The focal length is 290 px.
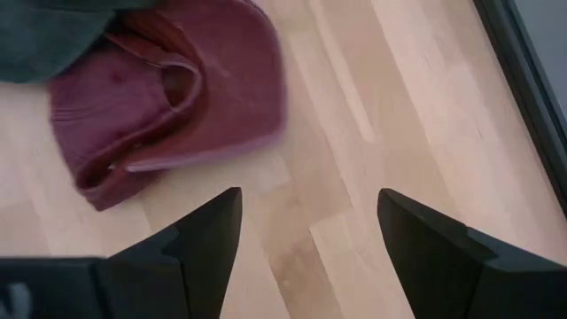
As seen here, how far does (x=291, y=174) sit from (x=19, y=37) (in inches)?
10.21

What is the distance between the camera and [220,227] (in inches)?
3.33

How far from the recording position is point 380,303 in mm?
276

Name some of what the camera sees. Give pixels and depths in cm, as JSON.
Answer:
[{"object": "loose maroon cap", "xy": [160, 98], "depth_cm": 25.8}]

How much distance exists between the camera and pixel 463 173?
11.23 inches

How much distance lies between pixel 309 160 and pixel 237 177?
0.234 feet

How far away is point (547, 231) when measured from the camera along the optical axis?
28.5cm

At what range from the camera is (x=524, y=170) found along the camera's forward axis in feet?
0.941

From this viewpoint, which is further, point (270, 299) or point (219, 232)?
point (270, 299)

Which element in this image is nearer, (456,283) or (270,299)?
(456,283)

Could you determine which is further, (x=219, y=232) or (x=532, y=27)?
(x=532, y=27)

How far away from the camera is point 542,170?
0.287 m

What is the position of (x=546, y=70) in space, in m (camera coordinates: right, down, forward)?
(0.258, -0.088, 0.278)

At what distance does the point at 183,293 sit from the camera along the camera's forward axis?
0.206 feet

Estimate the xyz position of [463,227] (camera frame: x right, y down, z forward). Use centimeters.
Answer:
(4.7, 1.7, 7.4)

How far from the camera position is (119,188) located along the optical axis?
0.231 metres

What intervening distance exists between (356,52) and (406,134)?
0.313 ft

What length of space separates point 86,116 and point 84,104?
0.62 inches
